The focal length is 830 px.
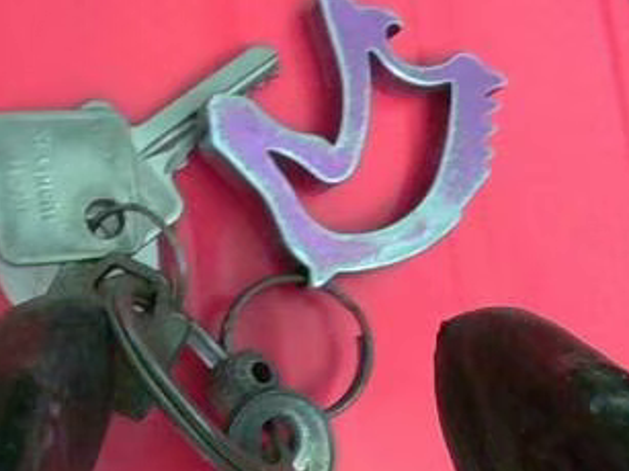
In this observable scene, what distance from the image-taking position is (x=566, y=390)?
7.9cm

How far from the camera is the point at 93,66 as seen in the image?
12.6 centimetres

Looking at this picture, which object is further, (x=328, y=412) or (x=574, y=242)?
(x=574, y=242)

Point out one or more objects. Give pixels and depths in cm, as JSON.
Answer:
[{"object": "purple bird-shaped fob", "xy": [371, 164], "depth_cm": 14.8}]

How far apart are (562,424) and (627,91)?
131 mm

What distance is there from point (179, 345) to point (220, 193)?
0.091 feet

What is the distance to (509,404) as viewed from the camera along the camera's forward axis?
0.085m

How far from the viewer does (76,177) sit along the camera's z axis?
11.5 centimetres

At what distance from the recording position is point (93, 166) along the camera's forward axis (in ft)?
0.382

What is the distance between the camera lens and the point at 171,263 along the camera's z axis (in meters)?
0.121

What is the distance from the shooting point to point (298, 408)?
119mm

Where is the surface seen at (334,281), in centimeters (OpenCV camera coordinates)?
(0.3, 0.8, 13.7)

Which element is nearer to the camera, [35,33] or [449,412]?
[449,412]

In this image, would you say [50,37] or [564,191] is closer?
[50,37]

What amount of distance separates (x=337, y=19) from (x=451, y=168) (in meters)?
0.033

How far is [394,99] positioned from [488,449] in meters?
0.081

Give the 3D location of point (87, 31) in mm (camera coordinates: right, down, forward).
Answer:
(-35, -32, 127)

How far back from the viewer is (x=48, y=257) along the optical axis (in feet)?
0.361
